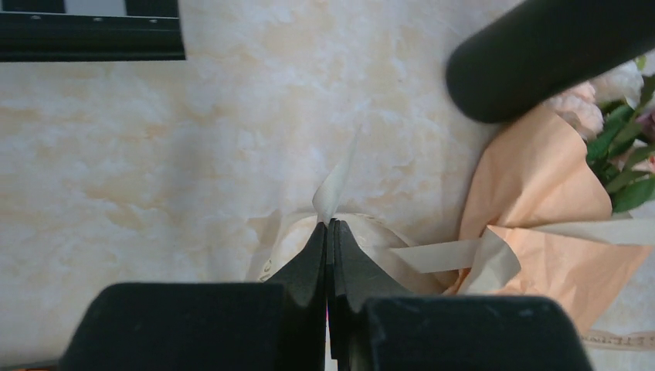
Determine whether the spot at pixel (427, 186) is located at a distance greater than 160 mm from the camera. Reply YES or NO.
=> YES.
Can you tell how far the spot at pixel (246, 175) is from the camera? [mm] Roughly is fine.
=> 289 mm.
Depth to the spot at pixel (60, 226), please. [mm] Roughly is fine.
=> 242 mm.
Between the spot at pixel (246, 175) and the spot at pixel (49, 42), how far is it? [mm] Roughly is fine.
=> 167 mm.
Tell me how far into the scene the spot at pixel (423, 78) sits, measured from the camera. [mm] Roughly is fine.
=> 360 mm.
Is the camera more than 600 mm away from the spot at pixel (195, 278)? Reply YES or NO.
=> NO.
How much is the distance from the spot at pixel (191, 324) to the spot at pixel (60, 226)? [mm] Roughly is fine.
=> 282 mm.
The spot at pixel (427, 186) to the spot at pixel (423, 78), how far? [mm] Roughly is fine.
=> 118 mm.
